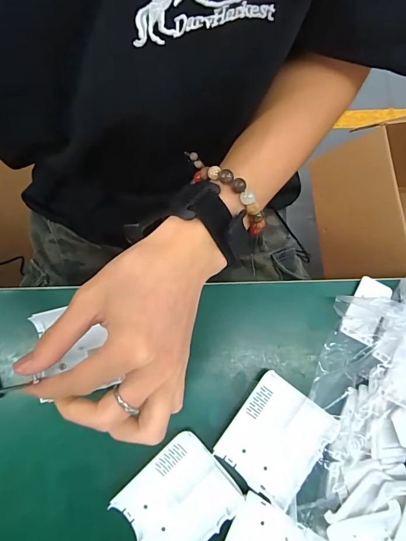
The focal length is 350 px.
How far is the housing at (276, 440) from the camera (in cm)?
27.8
